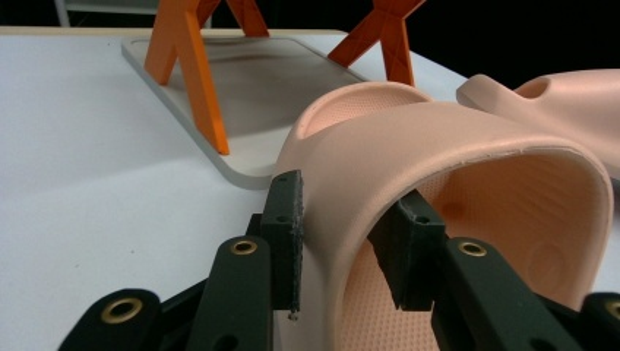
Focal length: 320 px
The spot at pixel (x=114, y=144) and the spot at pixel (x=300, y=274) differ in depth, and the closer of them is the spot at pixel (x=300, y=274).
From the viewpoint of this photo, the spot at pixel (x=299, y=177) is 10 cm away.
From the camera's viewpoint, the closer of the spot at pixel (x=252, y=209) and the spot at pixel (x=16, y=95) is the spot at pixel (x=252, y=209).
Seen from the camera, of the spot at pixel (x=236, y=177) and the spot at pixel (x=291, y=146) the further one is the spot at pixel (x=236, y=177).
